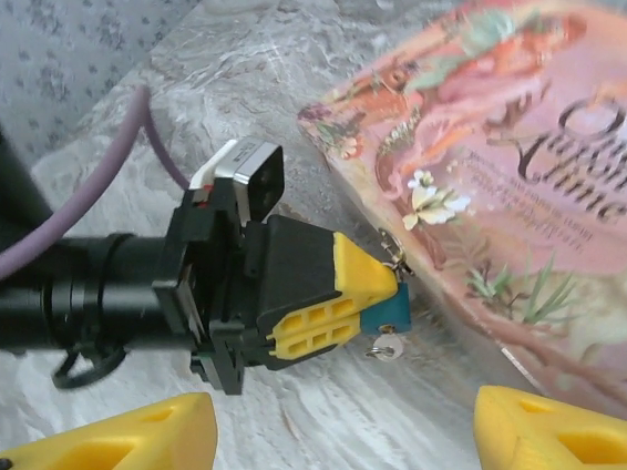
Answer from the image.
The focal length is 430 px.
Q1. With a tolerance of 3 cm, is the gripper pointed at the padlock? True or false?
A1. false

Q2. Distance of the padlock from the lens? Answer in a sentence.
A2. It's roughly 21.7 cm from the lens.

